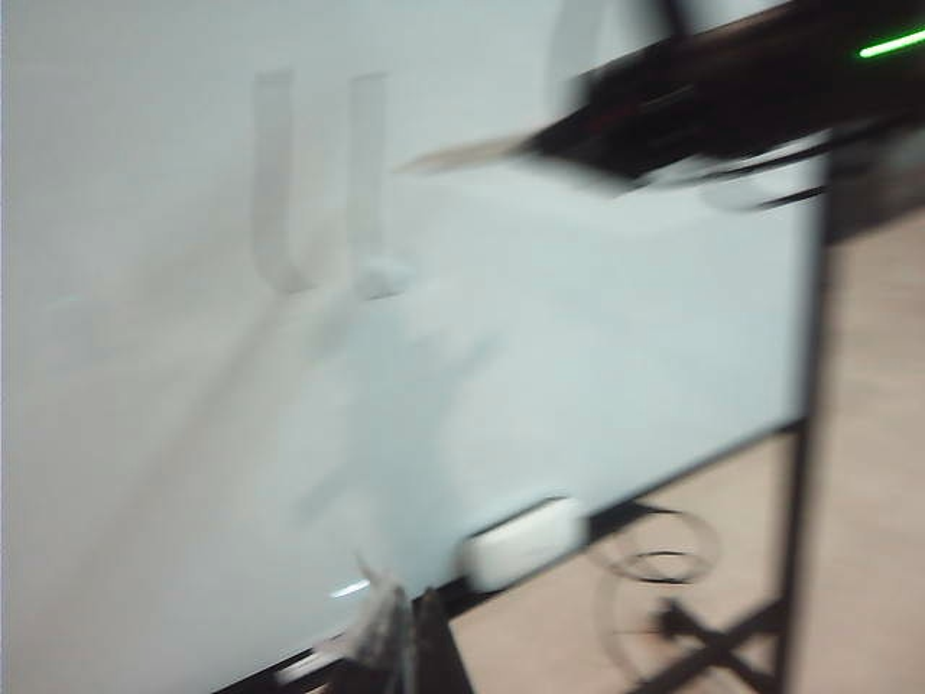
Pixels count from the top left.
Query: What's the left-right separation from the fingertips to the green light?
Result: Right 0.165 m.
Query: What is the distance that the fingertips are from the whiteboard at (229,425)?
Result: 0.448 m.
Query: How far in front of the tool tip does the green light sit along the approach axis, ignoring sideways offset?
Result: 0.204 m.
